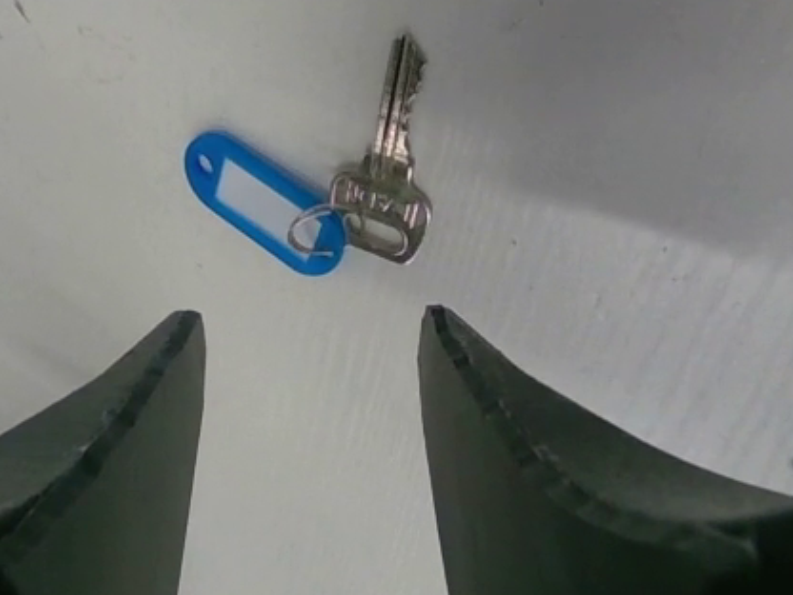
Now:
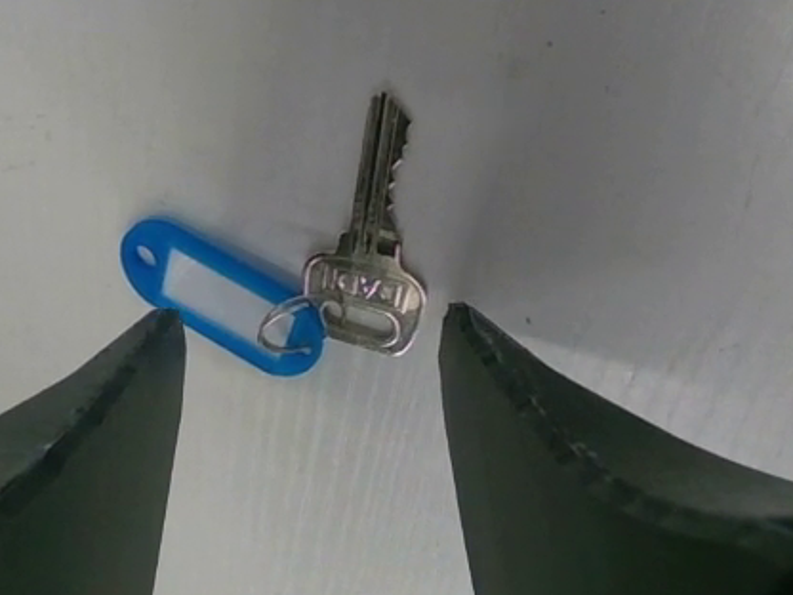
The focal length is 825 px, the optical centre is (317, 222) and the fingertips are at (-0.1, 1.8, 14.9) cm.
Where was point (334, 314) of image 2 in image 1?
[354, 224]
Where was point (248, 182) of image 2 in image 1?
[292, 101]
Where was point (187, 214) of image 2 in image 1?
[240, 128]
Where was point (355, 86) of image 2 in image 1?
[381, 29]
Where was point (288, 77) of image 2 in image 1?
[328, 17]
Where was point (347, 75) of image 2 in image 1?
[376, 19]
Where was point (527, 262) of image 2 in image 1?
[515, 189]
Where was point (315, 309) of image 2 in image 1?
[338, 218]
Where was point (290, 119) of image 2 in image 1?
[328, 53]
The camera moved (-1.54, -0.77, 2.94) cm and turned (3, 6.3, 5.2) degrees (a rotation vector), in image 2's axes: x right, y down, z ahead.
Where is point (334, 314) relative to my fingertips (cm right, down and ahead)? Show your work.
Same point in image 1: (354, 224)
Lens distortion: small
Without the rotation = (354, 224) rotated by (-3, -6.3, -5.2) degrees = (265, 268)
Parallax in x = 265 - 334 = -69 px
Pixels from centre = 265 - 317 = -52 px
Depth = (focal length · move right - pixels from centre · move ahead) / parallax = (825 · (-1.54) - (-52) · 2.94) / (-69) = (-1270.5 - (-152.88)) / (-69) = -1117.62 / (-69) = 16.2 cm
Right of the camera = (x - centre x) · depth / focal length = (334 - 317) · 16.2 / 825 = 0.3 cm
Down from the camera = (y - centre y) · depth / focal length = (314 - 222) · 16.2 / 825 = 1.8 cm
Offset = (right, down, depth) - fingertips = (0.3, 1.8, 16.2) - (-0.1, 1.8, 14.9) = (0.4, 0.0, 1.3) cm
Between the fingers? maybe
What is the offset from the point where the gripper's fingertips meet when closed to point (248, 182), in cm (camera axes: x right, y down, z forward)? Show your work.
Same point in image 1: (292, 101)
Lens distortion: small
Without the rotation = (292, 101) rotated by (-3, -6.3, -5.2) degrees = (192, 151)
Parallax in x = 192 - 248 = -56 px
Pixels from centre = 192 - 317 = -125 px
Depth = (focal length · move right - pixels from centre · move ahead) / parallax = (825 · (-1.54) - (-125) · 2.94) / (-56) = (-1270.5 - (-367.5)) / (-56) = -903 / (-56) = 16.1 cm
Right of the camera = (x - centre x) · depth / focal length = (248 - 317) · 16.1 / 825 = -1.3 cm
Down from the camera = (y - centre y) · depth / focal length = (182 - 222) · 16.1 / 825 = -0.8 cm
Offset = (right, down, depth) - fingertips = (-1.3, -0.8, 16.1) - (-0.1, 1.8, 14.9) = (-1.2, -2.6, 1.2) cm
Between the fingers? no
